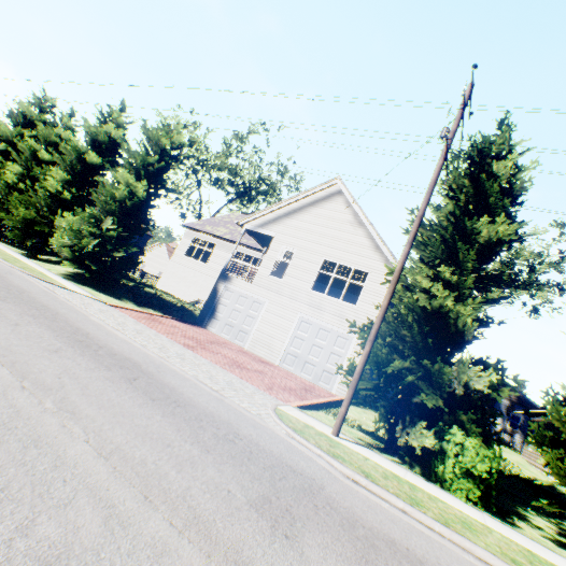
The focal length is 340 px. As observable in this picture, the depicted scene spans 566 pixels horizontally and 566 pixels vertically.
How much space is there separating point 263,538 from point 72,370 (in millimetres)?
4003

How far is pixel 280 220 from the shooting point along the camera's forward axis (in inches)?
840

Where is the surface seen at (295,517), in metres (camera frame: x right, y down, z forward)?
(0.16, 2.74, 4.16)

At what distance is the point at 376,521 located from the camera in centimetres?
510

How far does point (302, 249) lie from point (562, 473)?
1464 centimetres

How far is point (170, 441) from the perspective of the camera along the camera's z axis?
4.70 m

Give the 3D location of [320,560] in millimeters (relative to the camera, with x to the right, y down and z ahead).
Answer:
(382, 2739, 3513)

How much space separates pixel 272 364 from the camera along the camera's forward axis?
58.9ft

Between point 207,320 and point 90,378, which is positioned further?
point 207,320

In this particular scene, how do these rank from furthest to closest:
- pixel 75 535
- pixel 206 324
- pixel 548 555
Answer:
pixel 206 324
pixel 548 555
pixel 75 535

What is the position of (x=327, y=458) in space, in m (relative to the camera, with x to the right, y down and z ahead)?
(0.91, 3.48, 6.93)

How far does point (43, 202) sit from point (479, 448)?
26.5 m

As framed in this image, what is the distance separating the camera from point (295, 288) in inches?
760

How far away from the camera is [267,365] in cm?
1701

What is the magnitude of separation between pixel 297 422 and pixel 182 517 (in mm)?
5881

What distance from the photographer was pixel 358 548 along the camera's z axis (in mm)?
4081

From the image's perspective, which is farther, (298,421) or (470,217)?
(470,217)

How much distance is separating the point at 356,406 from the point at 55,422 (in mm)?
14728

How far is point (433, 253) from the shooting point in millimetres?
11109

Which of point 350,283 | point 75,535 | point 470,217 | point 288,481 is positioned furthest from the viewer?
point 350,283

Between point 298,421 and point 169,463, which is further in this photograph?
point 298,421

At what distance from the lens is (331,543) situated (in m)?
3.91

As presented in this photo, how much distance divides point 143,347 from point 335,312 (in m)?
10.3
